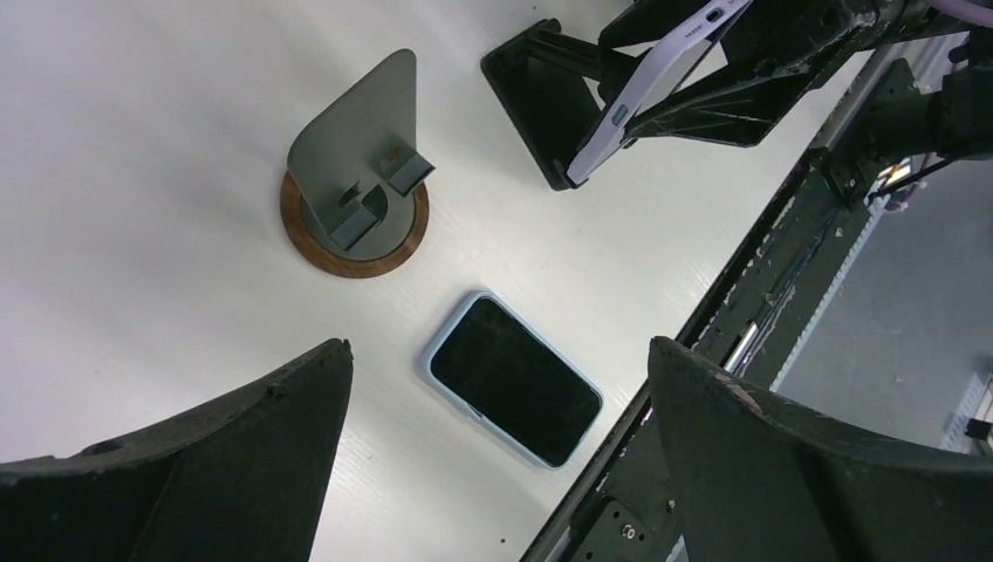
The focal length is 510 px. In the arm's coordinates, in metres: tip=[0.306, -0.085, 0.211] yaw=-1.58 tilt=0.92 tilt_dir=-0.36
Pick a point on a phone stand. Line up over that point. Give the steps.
Phone stand: at (353, 193)
Spot straight below the gripper: (371, 300)
Error right in the image ≈ -0.023 m
Error up in the image ≈ 0.060 m
Image right, in the arm's axes = (cos(yaw), sin(yaw)) = (cos(-1.58), sin(-1.58)) = (-0.009, -1.000)
Image up, in the arm's axes = (-sin(yaw), cos(yaw)) = (1.000, -0.009)
Move = error right × image right + error up × image up = -0.023 × (-0.009, -1.000) + 0.060 × (1.000, -0.009) = (0.060, 0.022) m
New position = tip + move = (0.306, -0.085) + (0.060, 0.022) = (0.366, -0.063) m
Distance to move = √(0.060² + 0.022²) = 0.064 m
Already lined up (within 0.02 m)? 0.064 ≥ 0.02, so no
